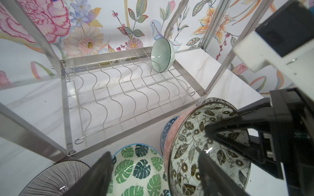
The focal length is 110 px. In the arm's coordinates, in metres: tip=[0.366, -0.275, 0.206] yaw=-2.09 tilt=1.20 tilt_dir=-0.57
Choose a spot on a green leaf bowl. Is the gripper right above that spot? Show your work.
Green leaf bowl: pixel (136, 169)
Going straight down, the gripper lands at: (142, 183)
Offset right in the image ≈ -0.016 m
Offset up in the image ≈ 0.022 m
Image right, in the arm's axes = (cos(yaw), sin(yaw)) = (cos(-2.09), sin(-2.09)) = (-0.496, -0.868)
Image up, in the arm's axes = (-sin(yaw), cos(yaw)) = (0.868, -0.496)
Move = offset right × image right + offset up × image up = -0.016 × (-0.496, -0.868) + 0.022 × (0.868, -0.496) = (0.027, 0.003) m
Goal = tip + move = (0.366, -0.275) + (0.027, 0.003) = (0.393, -0.272) m
Distance to move = √(0.027² + 0.003²) = 0.027 m
Lined up (within 0.02 m)? 0.027 ≥ 0.02, so no
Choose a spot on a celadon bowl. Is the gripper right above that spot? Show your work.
Celadon bowl: pixel (162, 54)
Going straight down, the gripper lands at: (142, 183)
Offset right in the image ≈ 0.047 m
Offset up in the image ≈ 0.362 m
Image right, in the arm's axes = (cos(yaw), sin(yaw)) = (cos(-2.09), sin(-2.09)) = (-0.496, -0.868)
Image up, in the arm's axes = (-sin(yaw), cos(yaw)) = (0.868, -0.496)
Move = offset right × image right + offset up × image up = 0.047 × (-0.496, -0.868) + 0.362 × (0.868, -0.496) = (0.291, -0.220) m
Goal = tip + move = (0.366, -0.275) + (0.291, -0.220) = (0.657, -0.495) m
Distance to move = √(0.291² + (-0.220)²) = 0.365 m
Lined up (within 0.02 m)? 0.365 ≥ 0.02, so no
